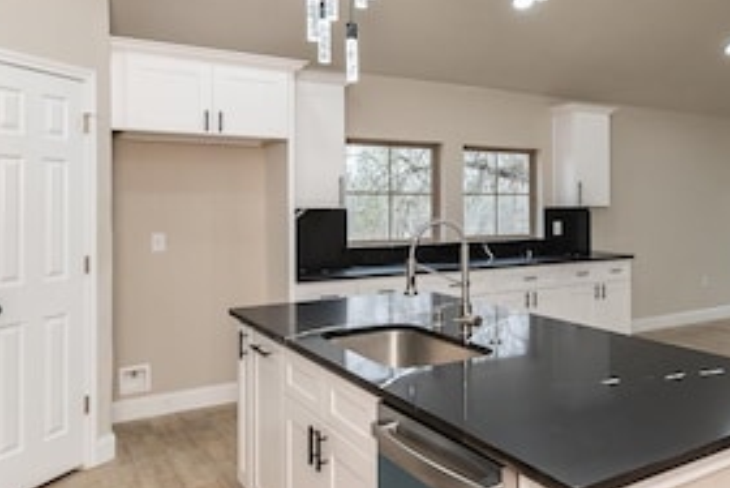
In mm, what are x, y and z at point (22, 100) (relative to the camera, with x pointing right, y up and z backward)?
(-1521, 693, -3783)

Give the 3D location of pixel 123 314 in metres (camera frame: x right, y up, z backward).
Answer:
(-1.45, -0.43, -5.11)

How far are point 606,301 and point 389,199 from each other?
2173 millimetres

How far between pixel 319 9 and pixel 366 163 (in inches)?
116

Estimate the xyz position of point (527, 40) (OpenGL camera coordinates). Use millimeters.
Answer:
(1316, 1638, -5371)

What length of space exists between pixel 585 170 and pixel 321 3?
397cm

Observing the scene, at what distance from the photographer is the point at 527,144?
6363 mm

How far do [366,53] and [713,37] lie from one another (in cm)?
311

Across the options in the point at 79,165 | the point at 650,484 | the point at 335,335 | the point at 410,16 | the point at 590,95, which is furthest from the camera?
the point at 590,95

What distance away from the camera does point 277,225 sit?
5045 mm

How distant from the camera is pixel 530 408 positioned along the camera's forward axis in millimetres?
1668

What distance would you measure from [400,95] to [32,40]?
271 cm

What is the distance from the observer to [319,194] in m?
5.14

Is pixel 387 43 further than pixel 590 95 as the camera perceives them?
No

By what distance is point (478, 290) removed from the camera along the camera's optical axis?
5.45 m

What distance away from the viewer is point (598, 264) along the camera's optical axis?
6032 mm

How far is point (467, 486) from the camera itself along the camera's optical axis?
4.91 ft

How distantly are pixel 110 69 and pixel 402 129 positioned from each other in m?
2.24

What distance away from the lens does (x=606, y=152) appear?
20.8 feet

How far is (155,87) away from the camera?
4514 mm

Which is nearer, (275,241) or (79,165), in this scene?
(79,165)

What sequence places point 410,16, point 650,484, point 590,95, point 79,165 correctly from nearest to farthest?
point 650,484
point 79,165
point 410,16
point 590,95

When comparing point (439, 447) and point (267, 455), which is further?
point (267, 455)
